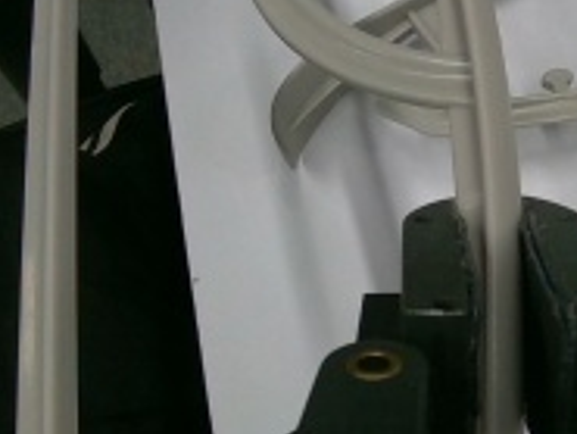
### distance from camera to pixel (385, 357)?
around 0.067 m

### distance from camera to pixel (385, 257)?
around 0.214 m

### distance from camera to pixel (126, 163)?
around 0.402 m

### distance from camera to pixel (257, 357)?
around 0.214 m

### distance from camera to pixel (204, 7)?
around 0.282 m

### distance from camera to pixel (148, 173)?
around 0.389 m

